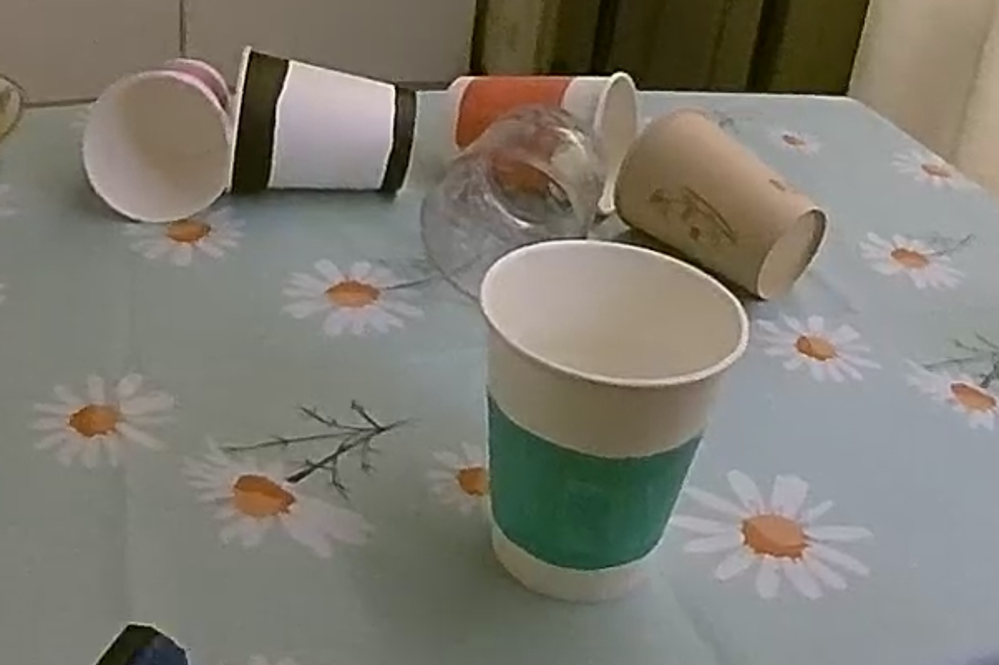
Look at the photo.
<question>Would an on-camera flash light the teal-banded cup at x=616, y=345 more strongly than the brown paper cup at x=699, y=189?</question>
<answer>yes</answer>
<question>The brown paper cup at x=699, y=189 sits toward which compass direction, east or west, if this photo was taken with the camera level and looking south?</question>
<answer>west</answer>
